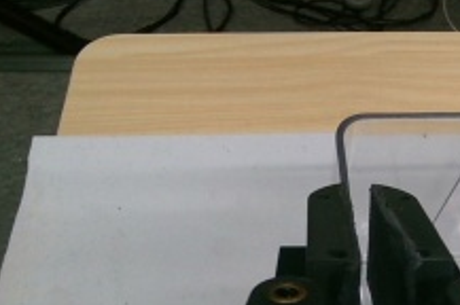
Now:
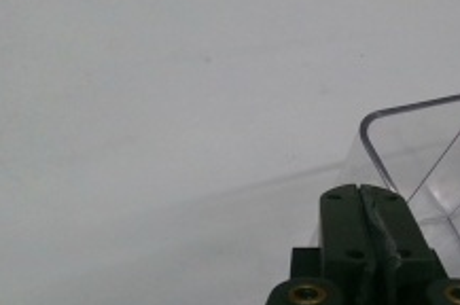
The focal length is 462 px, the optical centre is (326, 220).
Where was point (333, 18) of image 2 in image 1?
out of view
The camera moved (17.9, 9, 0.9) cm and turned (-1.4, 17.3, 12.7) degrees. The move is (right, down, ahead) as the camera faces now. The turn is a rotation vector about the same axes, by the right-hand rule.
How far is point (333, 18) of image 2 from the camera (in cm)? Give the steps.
Same point in image 1: out of view, so can't triangulate
Depth by eye ≈ 28.0 cm
